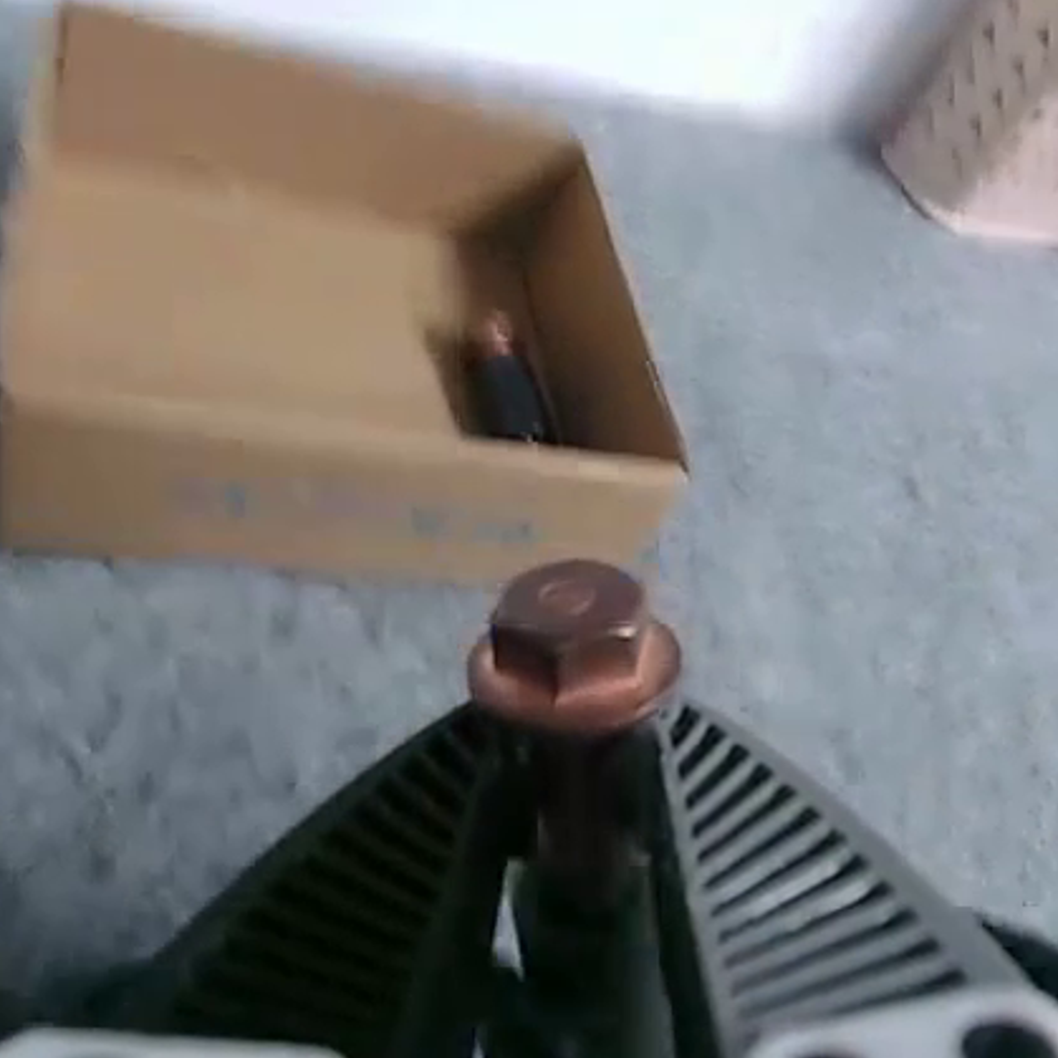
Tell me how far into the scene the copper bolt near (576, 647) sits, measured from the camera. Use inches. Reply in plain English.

4.5 inches or so.

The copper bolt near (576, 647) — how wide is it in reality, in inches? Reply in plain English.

Roughly 0.8 inches.

